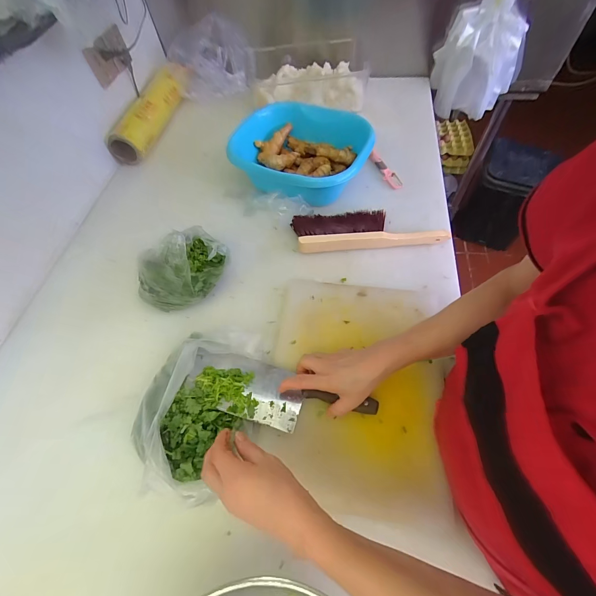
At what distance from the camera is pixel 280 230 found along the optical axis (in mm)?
711

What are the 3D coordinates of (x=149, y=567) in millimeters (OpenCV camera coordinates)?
(-201, 365, 416)

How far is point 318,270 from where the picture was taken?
65.4 centimetres

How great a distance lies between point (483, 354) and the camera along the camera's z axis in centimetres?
27.6

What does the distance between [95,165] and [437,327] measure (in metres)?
0.855

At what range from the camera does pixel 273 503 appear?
29.8 cm

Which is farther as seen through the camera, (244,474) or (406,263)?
(406,263)

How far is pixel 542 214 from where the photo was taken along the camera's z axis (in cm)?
27.5

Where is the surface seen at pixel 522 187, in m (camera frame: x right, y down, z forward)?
(0.903, -0.446, 1.235)

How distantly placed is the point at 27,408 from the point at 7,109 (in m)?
0.546

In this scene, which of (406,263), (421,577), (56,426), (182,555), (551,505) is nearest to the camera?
(551,505)

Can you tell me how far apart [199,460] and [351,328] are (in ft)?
1.054

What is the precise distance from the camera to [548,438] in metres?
0.187

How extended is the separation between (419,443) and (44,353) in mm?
682

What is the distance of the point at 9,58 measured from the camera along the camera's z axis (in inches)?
21.59

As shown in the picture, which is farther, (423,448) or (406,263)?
(406,263)

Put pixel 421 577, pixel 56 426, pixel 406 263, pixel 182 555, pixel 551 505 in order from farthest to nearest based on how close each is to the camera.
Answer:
pixel 406 263, pixel 56 426, pixel 182 555, pixel 421 577, pixel 551 505

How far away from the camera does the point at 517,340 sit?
0.761 feet

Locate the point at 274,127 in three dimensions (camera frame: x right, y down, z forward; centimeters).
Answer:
(-6.0, -43.7, 78.6)

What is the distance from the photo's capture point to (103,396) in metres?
0.544

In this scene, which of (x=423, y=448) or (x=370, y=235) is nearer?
(x=423, y=448)

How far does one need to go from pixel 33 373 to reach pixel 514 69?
146.4 cm

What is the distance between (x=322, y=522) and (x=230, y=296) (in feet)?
1.400
